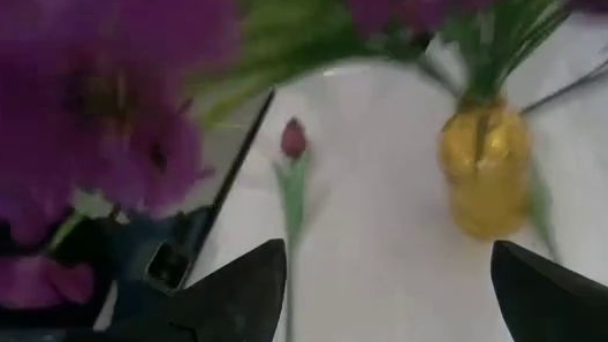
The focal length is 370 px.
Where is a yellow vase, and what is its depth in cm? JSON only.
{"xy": [483, 141], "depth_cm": 25.6}
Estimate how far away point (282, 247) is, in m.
0.101
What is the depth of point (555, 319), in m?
0.077
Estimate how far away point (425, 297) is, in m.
0.306
